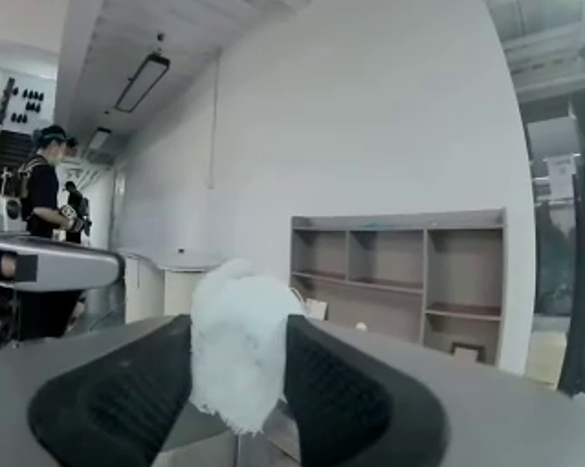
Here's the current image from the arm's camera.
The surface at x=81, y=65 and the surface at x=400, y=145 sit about 2.86 m from each other.
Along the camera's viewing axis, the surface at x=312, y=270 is 1.42 m out.
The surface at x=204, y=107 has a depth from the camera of 2.28 m.
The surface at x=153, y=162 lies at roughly 3.16 m from the camera.
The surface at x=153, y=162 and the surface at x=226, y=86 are 1.70 m apart.
